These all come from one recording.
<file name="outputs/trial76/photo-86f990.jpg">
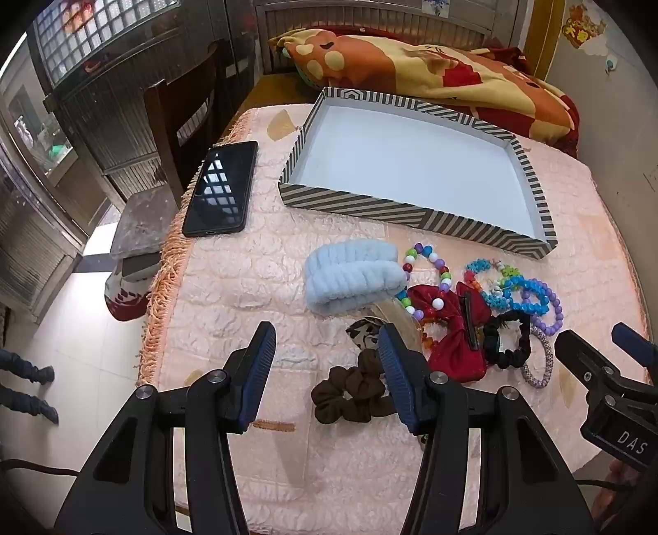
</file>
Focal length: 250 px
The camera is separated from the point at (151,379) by 7 inches.
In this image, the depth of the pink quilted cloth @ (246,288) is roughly 9 inches.
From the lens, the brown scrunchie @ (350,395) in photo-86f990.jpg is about 6 inches away.
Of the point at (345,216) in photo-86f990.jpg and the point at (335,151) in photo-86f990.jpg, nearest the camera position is the point at (345,216) in photo-86f990.jpg.
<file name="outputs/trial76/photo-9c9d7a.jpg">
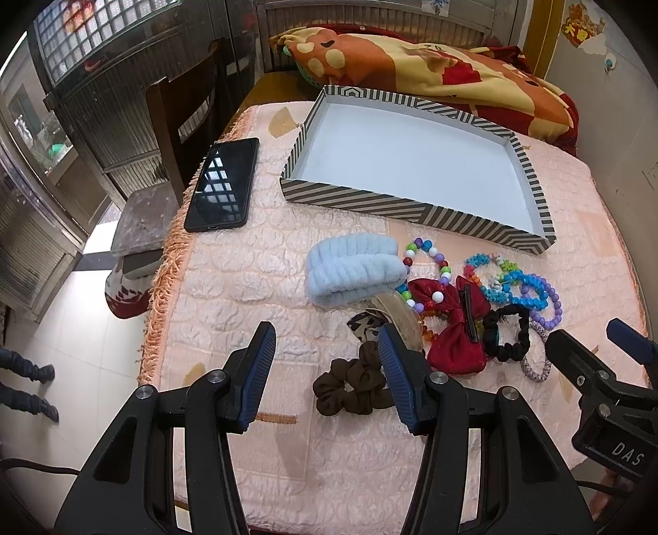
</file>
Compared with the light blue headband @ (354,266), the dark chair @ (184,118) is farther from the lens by 6 inches.
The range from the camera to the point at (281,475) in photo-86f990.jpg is 6 inches.
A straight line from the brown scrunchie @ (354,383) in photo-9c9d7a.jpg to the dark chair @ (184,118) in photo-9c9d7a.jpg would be 18 inches long.
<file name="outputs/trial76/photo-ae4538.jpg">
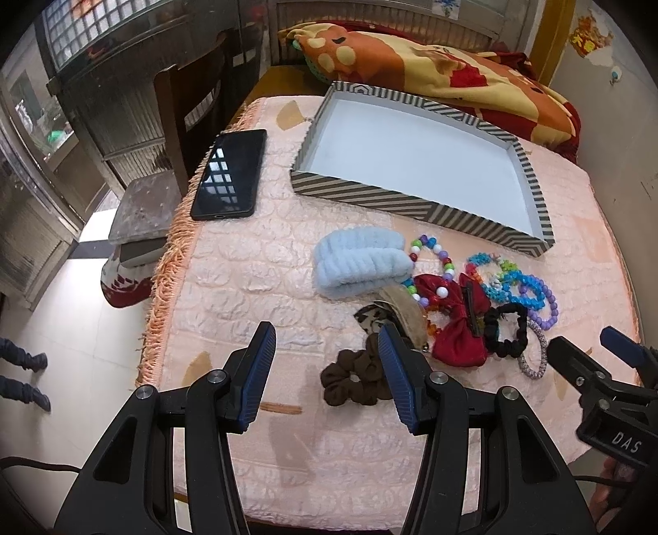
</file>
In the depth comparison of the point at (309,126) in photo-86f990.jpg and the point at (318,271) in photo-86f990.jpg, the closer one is the point at (318,271) in photo-86f990.jpg.
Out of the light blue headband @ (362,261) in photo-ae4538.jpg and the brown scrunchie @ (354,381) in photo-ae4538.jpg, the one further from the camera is the light blue headband.
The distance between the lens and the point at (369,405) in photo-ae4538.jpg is 7 inches.
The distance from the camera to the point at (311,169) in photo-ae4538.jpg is 11 inches.
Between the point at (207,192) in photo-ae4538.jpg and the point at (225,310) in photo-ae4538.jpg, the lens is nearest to the point at (225,310) in photo-ae4538.jpg.
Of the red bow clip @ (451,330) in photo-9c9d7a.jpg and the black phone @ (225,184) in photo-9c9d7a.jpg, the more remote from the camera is the black phone.
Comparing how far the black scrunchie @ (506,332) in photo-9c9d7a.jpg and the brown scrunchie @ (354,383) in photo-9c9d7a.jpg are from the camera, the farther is the black scrunchie.
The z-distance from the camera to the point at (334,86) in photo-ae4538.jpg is 13 inches.
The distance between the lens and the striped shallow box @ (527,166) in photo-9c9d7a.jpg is 10 inches.
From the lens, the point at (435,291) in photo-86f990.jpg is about 8 inches away.
